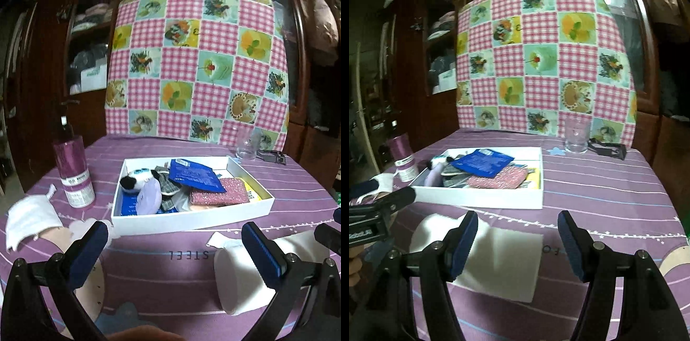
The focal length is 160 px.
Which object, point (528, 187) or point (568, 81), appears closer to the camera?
point (528, 187)

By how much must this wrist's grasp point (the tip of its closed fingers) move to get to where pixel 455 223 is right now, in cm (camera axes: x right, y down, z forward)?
(-7.0, 2.1, 3.7)

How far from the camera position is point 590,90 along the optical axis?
0.44 meters

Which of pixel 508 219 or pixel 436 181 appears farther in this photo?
pixel 436 181

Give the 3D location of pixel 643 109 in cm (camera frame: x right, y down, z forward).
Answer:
(45.2, -22.3, 42.2)

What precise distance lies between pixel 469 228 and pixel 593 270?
0.252ft

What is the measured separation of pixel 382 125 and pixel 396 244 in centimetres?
259.0

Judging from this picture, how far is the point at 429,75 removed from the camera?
713mm

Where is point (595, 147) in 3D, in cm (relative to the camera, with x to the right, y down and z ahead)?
(23.4, -7.1, 45.6)

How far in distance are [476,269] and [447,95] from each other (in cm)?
82.2

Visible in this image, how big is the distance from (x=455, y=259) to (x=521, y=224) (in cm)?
17.7

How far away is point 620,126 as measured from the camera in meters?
0.48

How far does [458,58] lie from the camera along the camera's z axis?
55.3cm

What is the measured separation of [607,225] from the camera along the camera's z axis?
0.22m

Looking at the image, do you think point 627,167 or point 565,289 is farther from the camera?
point 627,167

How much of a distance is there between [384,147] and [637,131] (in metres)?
2.92

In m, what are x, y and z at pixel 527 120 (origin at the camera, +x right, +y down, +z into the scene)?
(0.033, -0.197, 0.612)

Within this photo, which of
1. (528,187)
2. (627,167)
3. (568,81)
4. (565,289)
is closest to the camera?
(565,289)

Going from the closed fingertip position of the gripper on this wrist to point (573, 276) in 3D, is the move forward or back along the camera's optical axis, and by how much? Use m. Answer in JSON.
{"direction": "forward", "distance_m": 0.024}

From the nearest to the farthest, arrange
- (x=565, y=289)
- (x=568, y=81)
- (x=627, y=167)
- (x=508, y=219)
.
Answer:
(x=565, y=289) → (x=508, y=219) → (x=627, y=167) → (x=568, y=81)

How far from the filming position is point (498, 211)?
0.26 metres

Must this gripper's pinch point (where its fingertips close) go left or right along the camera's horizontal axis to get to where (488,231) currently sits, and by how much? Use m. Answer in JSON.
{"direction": "left", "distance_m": 0.031}

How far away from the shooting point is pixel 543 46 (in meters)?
0.41

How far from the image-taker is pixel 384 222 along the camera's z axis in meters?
0.09

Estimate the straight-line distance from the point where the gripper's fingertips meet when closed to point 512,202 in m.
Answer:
0.13

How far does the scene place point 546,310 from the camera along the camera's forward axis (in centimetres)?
11.9

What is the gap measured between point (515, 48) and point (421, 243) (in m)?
0.60
